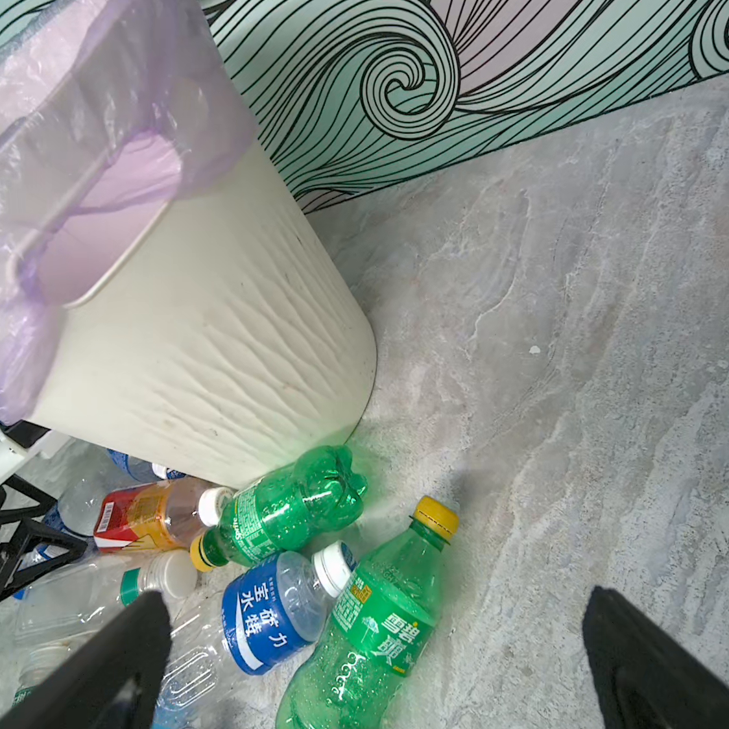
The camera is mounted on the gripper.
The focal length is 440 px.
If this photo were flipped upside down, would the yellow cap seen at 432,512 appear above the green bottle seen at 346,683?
no
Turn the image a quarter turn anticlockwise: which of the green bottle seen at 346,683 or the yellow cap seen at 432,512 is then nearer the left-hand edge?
the yellow cap
